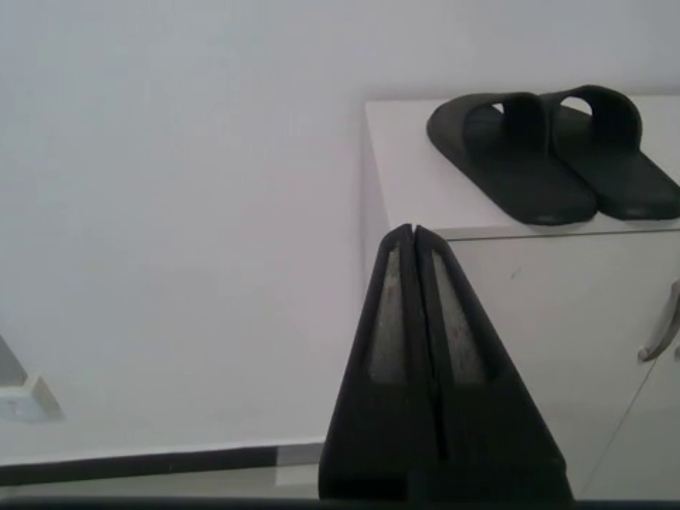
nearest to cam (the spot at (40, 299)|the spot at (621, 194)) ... spot at (621, 194)
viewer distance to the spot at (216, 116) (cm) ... 58.1
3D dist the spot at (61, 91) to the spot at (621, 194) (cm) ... 60.1
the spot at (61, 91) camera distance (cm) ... 55.9
